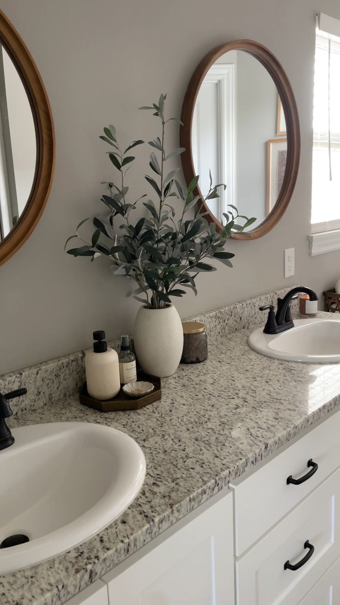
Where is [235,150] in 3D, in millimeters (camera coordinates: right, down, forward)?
(218, -508, 1629)

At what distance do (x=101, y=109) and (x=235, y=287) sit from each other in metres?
0.78

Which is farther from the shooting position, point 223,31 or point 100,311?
point 223,31

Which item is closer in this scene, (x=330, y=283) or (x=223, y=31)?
(x=223, y=31)

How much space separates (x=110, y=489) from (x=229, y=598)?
367 millimetres

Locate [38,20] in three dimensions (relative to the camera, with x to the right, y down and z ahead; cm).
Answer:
(-30, -63, 109)

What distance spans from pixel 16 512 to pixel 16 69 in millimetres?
908

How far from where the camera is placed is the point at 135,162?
52.9 inches

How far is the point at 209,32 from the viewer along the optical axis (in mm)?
1507

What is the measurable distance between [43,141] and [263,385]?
0.79m

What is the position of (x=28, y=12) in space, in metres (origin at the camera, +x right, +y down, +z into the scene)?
(-0.31, -0.64, 1.07)

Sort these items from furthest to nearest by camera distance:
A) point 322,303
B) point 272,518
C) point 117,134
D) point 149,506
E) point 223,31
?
point 322,303 → point 223,31 → point 117,134 → point 272,518 → point 149,506

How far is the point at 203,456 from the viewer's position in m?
0.92

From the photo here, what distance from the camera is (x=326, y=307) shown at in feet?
7.36

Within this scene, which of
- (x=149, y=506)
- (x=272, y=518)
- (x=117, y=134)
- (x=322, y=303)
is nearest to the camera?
(x=149, y=506)

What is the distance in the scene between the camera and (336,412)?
1196 millimetres

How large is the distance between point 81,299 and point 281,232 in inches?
38.4

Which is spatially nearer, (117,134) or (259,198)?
(117,134)

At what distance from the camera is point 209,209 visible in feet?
5.08

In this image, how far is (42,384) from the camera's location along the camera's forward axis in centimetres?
116

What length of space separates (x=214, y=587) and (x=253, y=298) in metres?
1.08

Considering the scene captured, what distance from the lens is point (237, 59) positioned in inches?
63.4

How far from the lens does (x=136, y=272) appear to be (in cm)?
126
